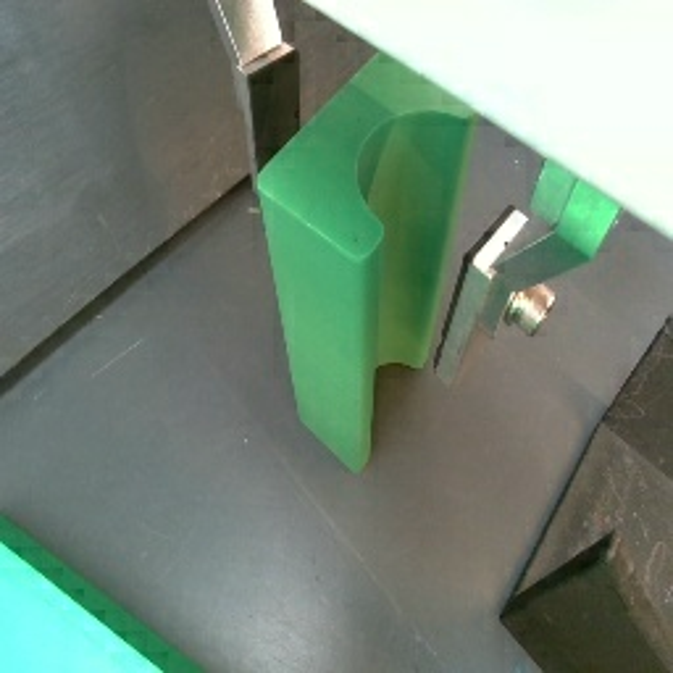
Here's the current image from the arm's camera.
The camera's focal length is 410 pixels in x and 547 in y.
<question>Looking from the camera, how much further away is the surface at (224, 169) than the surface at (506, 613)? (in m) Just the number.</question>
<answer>0.10</answer>
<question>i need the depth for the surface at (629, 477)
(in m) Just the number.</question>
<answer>0.16</answer>
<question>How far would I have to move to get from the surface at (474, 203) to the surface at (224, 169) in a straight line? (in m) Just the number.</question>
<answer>0.15</answer>
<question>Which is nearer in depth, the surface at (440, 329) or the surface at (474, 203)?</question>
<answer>surface at (440, 329)</answer>
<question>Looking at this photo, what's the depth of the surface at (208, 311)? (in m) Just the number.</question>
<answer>0.21</answer>
